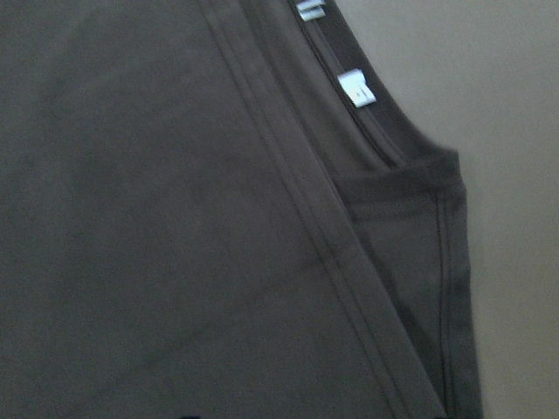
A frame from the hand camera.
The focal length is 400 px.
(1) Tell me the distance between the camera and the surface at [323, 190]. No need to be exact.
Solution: ~8 inches.
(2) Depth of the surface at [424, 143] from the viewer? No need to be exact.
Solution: ~8 inches.
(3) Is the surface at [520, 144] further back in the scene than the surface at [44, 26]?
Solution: Nope.
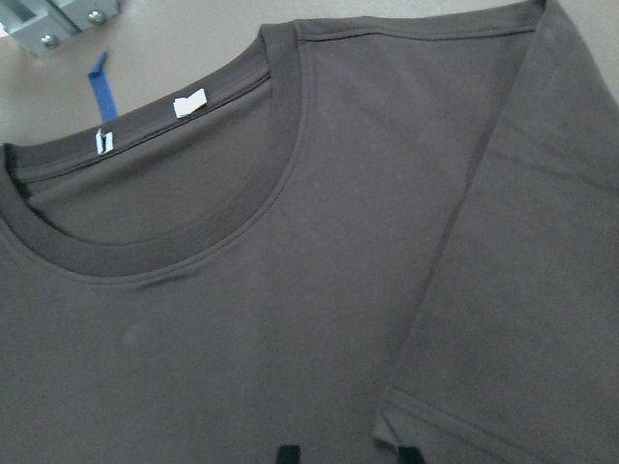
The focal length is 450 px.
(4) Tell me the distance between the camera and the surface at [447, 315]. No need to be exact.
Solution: ~8 inches.
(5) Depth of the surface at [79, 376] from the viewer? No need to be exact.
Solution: ~9 inches.
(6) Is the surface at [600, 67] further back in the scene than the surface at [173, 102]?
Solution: Nope.
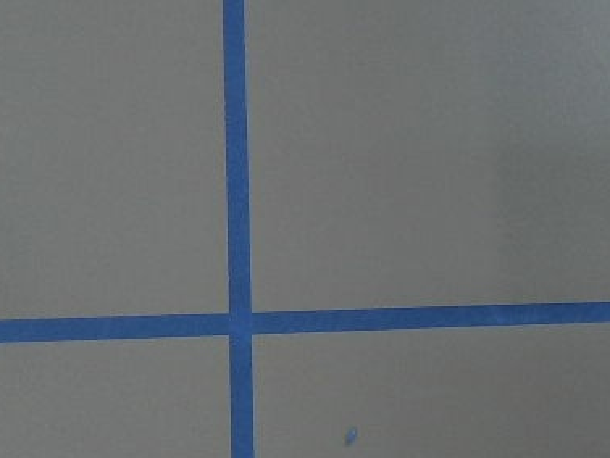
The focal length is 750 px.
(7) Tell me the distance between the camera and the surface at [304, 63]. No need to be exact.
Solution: ~14 inches.
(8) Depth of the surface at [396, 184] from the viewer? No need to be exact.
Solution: ~14 inches.
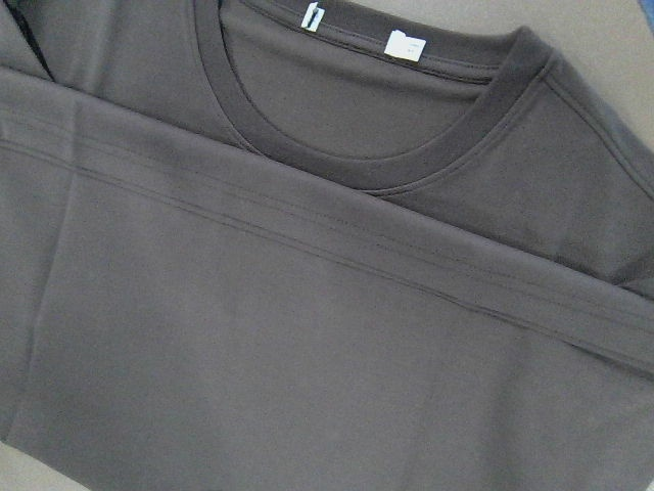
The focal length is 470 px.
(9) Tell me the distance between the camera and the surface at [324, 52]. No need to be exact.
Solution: ~10 inches.
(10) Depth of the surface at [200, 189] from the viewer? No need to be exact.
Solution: ~12 inches.
